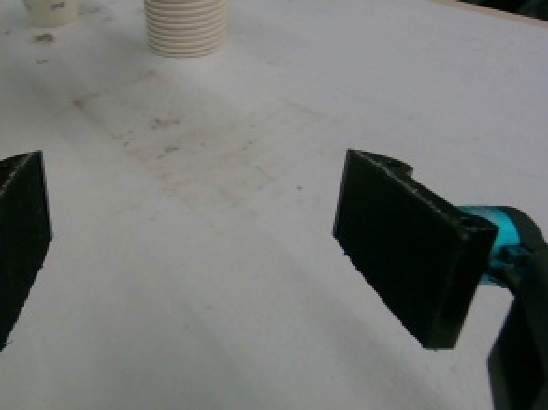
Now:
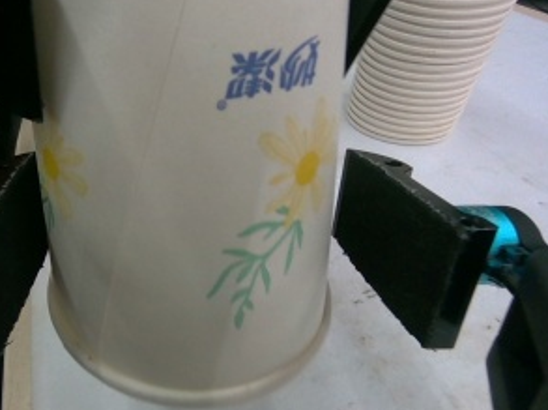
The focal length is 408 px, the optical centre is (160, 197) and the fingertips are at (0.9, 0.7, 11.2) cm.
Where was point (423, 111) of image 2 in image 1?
[196, 26]
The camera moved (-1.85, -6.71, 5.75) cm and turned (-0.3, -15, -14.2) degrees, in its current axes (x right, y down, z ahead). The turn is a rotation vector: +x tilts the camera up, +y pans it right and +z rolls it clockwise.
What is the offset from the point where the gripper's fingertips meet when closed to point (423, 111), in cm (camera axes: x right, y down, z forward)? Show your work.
Same point in image 1: (196, 26)
Lens distortion: small
Corrected for the turn = (196, 26) rotated by (0.3, 15, 14.2) degrees = (354, 40)
Parallax in y = 40 − 111 = -71 px
Pixels from centre = 40 − 197 = -157 px
Depth = (focal length × move down − pixels from centre × move ahead) / parallax = (408 × (-6.71) − (-157) × 5.75) / (-71) = (-2737.68 − (-902.75)) / (-71) = -1834.93 / (-71) = 25.8 cm
Right of the camera ≈ 16.8 cm
Down from the camera ≈ -5.5 cm
From the fingertips = (right, down, depth) − fingertips = (16.8, -5.5, 25.8) − (0.9, 0.7, 11.2) = (15.9, -6.2, 14.6) cm
Would the fingertips close on that exact spot? no
